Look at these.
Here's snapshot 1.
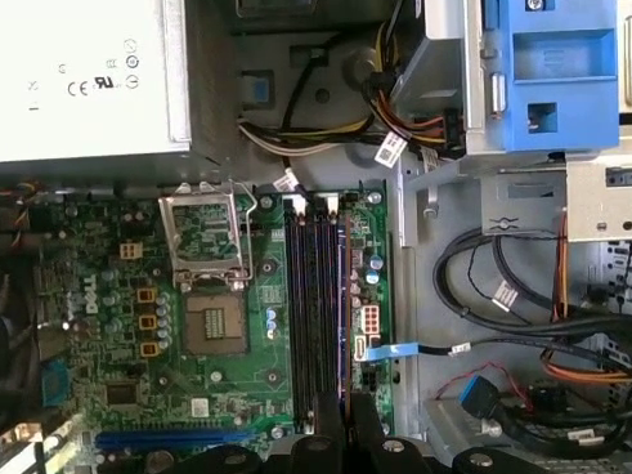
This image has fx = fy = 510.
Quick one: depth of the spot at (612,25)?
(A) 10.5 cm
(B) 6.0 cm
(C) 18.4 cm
C
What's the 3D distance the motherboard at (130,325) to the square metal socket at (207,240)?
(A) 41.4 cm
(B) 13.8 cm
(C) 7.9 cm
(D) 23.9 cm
C
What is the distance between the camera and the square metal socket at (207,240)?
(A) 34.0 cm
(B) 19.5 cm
A
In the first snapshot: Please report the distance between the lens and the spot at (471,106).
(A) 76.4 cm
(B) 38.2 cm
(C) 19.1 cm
C
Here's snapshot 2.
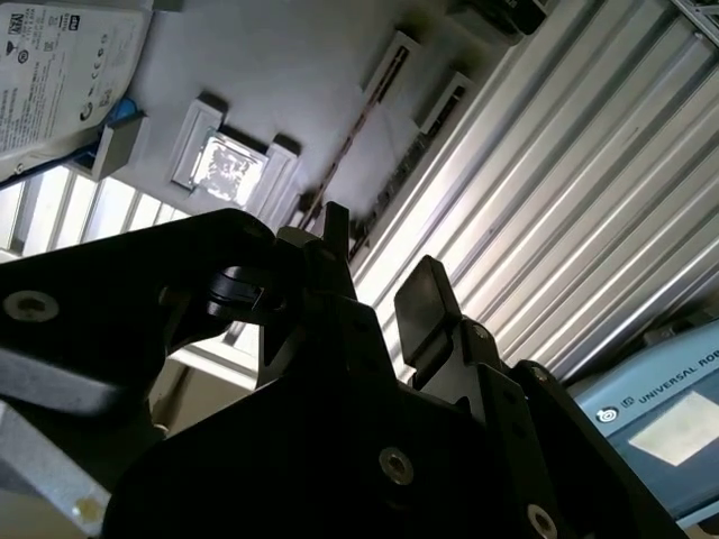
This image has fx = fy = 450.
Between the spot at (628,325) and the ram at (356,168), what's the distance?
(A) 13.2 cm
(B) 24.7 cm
B
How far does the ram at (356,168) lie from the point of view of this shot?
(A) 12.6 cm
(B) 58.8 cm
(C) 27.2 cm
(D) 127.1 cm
C
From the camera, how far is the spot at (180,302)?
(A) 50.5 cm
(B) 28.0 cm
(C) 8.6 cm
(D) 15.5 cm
C
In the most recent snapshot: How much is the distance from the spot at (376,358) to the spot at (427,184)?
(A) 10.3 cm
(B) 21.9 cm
B
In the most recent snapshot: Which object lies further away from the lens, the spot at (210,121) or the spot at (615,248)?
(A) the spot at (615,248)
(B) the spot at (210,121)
A
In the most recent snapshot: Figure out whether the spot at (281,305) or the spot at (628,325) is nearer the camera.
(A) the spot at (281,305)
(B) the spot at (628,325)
A
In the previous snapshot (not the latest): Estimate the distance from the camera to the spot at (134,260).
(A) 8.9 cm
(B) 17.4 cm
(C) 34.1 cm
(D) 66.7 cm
C
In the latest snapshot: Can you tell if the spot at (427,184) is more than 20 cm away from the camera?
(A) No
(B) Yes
B
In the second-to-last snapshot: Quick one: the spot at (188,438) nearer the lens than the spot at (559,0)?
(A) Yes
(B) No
B
